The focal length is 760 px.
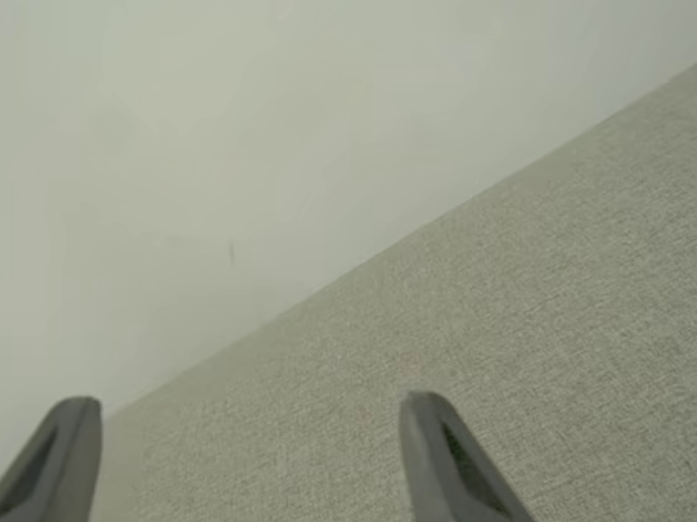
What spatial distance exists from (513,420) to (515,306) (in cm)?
7.2

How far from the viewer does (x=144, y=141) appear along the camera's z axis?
2.049 feet

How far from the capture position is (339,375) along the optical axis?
0.366 meters

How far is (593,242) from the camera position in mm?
345

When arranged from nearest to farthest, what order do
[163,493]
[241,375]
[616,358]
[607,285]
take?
[616,358]
[607,285]
[163,493]
[241,375]

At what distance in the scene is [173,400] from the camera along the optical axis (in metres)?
0.462

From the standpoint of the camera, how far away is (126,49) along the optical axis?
60.0 centimetres

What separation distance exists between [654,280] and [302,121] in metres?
0.381

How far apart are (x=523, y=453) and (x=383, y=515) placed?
0.178 ft

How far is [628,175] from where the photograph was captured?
0.383 metres

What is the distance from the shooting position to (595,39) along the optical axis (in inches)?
24.41

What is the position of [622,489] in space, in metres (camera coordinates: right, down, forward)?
(0.083, 0.069, 0.225)

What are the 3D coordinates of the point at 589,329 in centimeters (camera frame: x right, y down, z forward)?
(9.1, 2.7, 29.4)

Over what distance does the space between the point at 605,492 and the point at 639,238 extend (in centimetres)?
13.5

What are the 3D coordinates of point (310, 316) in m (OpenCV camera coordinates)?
(-0.023, 0.033, 0.453)

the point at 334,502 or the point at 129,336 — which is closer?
the point at 334,502

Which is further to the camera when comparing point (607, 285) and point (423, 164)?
point (423, 164)

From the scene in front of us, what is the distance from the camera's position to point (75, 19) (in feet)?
1.936

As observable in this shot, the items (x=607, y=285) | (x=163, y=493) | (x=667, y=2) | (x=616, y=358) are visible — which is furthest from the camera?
(x=667, y=2)

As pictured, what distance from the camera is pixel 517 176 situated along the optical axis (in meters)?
0.476

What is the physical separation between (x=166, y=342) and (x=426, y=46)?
334mm

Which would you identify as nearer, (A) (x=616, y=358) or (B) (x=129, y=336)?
(A) (x=616, y=358)

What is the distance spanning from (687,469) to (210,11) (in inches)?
19.34
